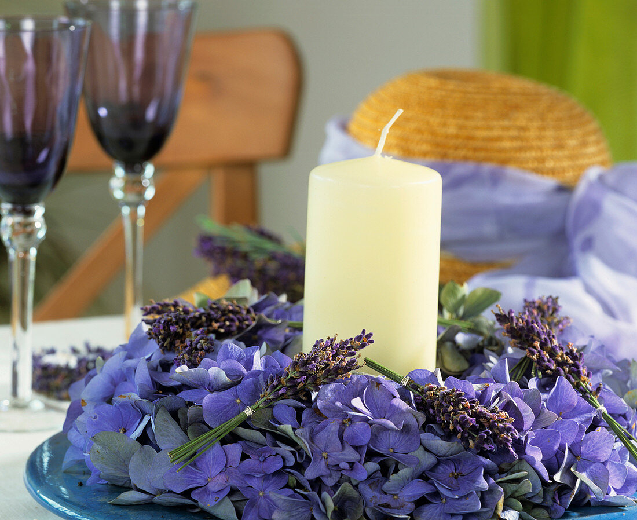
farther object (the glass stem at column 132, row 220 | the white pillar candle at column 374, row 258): The glass stem.
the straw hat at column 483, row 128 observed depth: 890 millimetres.
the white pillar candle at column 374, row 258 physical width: 61 millimetres.
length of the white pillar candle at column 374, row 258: 114 millimetres.
